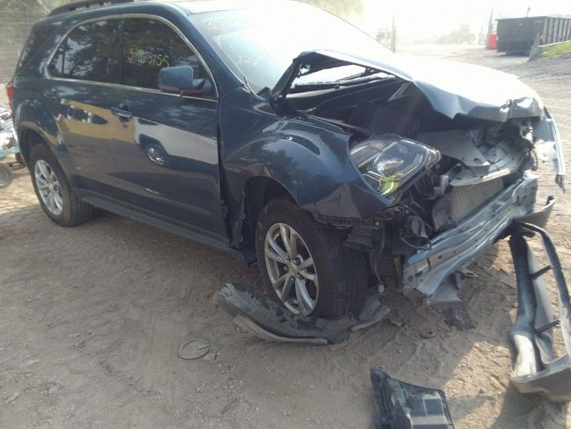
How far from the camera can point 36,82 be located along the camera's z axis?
4998mm

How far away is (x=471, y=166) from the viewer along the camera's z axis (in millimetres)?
2890

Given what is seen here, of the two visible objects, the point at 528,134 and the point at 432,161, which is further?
the point at 528,134

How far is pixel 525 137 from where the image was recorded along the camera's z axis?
11.5ft

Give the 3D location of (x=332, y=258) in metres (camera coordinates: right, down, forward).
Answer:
(0.27, 0.26, 2.82)

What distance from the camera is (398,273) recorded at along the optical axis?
2.79 m

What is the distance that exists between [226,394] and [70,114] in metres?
3.07

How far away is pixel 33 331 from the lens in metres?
3.57

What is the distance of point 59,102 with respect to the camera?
466 cm

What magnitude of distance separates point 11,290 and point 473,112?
3.86 metres

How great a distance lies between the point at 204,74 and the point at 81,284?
2104mm

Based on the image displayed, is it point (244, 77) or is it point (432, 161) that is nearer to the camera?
point (432, 161)

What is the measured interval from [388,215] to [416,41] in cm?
6560

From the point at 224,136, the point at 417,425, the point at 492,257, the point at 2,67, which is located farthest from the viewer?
the point at 2,67

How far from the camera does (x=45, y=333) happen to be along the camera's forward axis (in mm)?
3526

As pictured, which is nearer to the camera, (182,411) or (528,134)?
(182,411)

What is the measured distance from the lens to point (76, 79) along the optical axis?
451 centimetres

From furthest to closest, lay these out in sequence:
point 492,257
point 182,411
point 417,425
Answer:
point 492,257 > point 182,411 > point 417,425

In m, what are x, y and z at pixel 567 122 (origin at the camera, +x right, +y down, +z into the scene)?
(4.73, -1.54, 8.13)

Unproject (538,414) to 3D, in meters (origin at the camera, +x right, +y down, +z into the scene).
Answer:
(1.28, 1.00, 2.40)

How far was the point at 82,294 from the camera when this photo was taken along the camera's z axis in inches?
158

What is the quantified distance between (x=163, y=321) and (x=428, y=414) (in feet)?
6.53

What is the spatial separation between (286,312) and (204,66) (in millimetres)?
1736
